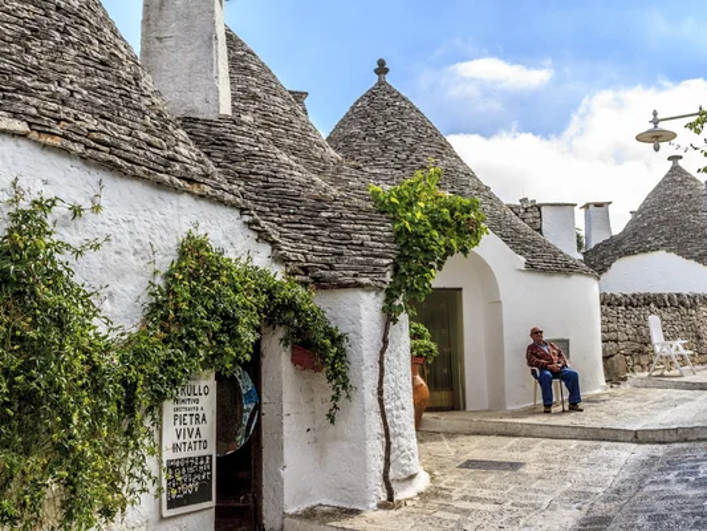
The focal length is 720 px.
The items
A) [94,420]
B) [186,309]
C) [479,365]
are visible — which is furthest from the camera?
[479,365]

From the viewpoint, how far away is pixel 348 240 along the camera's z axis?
22.1 feet

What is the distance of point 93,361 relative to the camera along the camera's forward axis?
4.34 meters

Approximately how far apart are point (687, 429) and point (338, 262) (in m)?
4.91

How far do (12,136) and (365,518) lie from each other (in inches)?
152

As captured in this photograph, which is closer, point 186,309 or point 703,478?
point 186,309

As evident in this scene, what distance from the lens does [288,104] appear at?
965cm

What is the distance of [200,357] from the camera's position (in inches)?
201

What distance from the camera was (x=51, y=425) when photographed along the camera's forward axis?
398 centimetres

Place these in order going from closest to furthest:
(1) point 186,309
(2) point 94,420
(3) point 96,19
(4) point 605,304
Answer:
(2) point 94,420, (1) point 186,309, (3) point 96,19, (4) point 605,304

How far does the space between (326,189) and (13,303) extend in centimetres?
405

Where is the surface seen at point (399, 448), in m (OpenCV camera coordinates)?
(0.42, 1.66, 6.51)

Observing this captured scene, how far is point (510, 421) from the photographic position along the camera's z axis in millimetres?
9628

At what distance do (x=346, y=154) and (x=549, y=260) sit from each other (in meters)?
4.10

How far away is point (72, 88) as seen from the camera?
502 centimetres

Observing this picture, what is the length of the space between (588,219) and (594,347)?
14.4m

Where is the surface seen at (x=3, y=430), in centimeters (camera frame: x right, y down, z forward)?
(-185, 87, 383)

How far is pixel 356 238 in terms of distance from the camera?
6.75 meters

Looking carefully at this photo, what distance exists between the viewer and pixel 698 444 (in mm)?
8127

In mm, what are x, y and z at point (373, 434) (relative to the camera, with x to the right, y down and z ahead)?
(174, 1473, 6244)

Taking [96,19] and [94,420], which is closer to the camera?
[94,420]

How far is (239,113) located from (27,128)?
13.9 feet

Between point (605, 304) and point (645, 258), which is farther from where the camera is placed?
point (645, 258)
